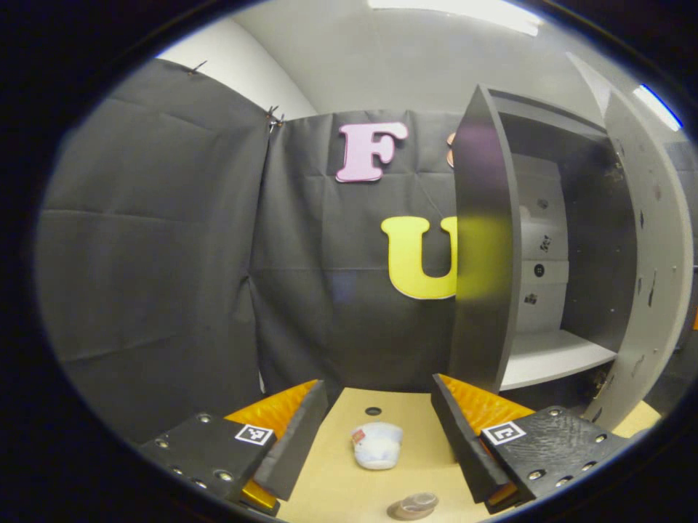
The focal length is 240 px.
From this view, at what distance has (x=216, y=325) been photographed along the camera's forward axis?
681 mm

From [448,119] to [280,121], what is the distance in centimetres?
83.8

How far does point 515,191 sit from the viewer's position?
272mm

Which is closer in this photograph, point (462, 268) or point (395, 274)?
point (462, 268)

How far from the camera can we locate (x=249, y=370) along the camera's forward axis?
2.480 feet

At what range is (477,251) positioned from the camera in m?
0.449

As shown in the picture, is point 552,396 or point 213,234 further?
point 213,234

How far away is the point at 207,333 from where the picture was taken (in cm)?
64.3

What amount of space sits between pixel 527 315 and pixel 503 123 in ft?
2.027

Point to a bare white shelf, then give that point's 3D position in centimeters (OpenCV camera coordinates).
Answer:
[554,356], at (48.3, 26.4, 34.7)

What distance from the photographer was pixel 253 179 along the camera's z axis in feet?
2.972

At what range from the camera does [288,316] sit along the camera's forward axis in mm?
865

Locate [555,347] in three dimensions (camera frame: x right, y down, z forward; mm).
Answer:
(535, 263, 388)

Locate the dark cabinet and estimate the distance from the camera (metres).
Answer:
[485, 247], 0.400 metres

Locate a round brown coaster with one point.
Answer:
[400, 511]

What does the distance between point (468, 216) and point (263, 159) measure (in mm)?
936

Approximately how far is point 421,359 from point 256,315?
679 millimetres

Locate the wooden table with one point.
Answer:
(343, 487)

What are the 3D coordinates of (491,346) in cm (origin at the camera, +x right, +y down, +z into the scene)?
(24.9, 17.5, 33.0)

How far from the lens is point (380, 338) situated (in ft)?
2.638

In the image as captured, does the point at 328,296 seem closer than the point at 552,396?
No
